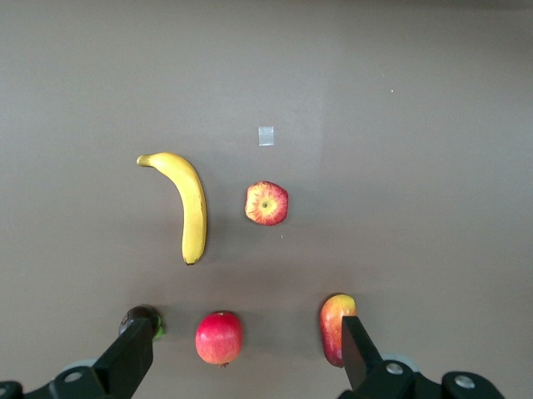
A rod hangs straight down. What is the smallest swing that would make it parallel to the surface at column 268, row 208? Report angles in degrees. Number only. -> 84
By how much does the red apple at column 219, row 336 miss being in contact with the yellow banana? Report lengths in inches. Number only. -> 3.4
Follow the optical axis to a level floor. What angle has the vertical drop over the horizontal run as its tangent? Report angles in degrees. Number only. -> 84
